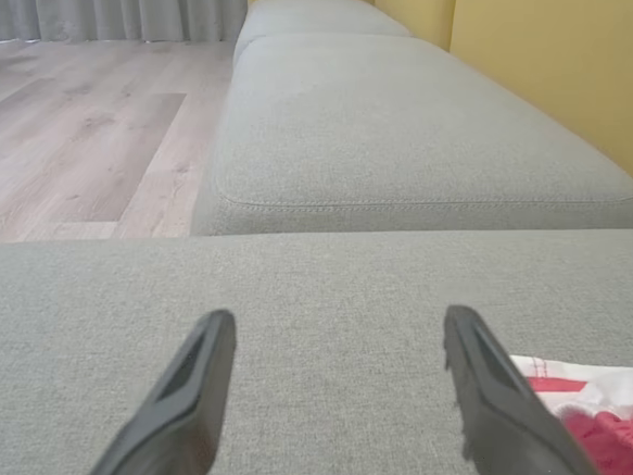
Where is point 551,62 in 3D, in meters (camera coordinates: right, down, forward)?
(0.425, -0.317, 0.965)

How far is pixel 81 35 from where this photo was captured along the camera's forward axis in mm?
3543

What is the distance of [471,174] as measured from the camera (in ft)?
2.04

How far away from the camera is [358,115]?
0.74 m

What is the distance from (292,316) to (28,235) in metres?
1.10

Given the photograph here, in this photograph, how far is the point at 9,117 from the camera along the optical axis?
199.6cm

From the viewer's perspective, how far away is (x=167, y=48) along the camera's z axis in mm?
3358

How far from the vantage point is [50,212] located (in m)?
1.32

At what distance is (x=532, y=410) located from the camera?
2.97 inches

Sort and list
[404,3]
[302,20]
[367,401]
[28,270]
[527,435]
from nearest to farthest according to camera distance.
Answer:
[527,435] → [367,401] → [28,270] → [302,20] → [404,3]

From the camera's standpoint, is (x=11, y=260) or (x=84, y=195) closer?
(x=11, y=260)

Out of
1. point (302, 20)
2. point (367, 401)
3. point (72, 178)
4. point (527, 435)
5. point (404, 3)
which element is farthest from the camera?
point (404, 3)

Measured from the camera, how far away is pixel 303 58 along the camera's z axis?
1.11 meters

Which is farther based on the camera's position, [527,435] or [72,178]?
[72,178]

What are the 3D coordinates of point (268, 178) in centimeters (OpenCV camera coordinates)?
(-5.4, -6.6, 61.2)

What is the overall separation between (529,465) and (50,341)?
0.998 ft

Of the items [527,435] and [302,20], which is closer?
[527,435]

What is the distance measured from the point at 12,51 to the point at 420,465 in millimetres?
3684

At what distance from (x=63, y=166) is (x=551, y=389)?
1603 millimetres

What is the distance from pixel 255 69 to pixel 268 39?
366mm

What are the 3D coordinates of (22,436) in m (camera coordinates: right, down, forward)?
(-0.138, 0.093, 0.244)

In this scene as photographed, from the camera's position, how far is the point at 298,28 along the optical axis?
1587 millimetres

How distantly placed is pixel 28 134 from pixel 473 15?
1467 mm
